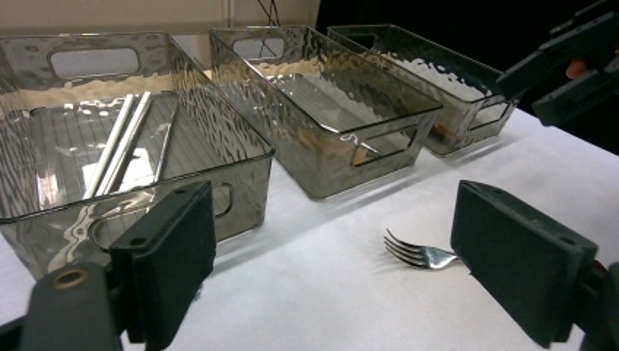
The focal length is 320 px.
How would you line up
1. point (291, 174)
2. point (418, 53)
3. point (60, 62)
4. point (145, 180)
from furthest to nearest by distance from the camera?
1. point (418, 53)
2. point (60, 62)
3. point (291, 174)
4. point (145, 180)

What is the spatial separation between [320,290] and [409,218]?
120 mm

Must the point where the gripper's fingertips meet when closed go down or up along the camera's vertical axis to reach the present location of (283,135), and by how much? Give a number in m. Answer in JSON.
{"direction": "up", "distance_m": 0.047}

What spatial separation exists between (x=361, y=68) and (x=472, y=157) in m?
0.181

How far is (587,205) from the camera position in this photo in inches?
14.17

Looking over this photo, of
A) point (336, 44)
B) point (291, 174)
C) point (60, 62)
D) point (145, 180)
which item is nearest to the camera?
point (145, 180)

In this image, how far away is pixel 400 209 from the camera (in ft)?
1.009

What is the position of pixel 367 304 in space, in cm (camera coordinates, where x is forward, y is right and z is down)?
(22.5, 4.1, 9.2)

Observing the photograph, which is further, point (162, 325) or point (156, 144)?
point (156, 144)

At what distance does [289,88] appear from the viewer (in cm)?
47.3

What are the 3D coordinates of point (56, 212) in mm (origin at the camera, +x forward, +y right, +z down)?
(156, -125, 18)

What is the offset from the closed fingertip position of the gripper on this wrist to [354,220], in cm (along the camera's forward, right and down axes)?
(17.4, 3.1, 3.3)

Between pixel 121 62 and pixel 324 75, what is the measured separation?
26.6 cm

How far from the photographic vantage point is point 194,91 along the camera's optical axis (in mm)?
332

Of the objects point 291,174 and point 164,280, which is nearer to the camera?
point 164,280

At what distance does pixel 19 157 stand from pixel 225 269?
0.585 ft

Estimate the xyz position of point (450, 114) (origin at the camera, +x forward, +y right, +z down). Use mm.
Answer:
(362, 161, -70)

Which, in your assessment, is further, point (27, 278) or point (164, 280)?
point (27, 278)

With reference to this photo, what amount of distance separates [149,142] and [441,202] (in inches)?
12.08

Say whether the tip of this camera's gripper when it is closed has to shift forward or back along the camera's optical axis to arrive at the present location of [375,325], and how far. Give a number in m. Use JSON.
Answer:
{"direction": "forward", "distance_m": 0.101}

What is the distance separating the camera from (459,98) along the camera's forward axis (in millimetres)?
350

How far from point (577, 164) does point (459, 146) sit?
18.2 centimetres

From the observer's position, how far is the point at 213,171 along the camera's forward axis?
19.6 cm

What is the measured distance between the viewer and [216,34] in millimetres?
406

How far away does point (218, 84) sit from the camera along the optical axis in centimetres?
42.0

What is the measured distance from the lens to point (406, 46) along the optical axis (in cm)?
55.9

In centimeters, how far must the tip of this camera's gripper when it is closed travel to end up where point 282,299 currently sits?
13.4
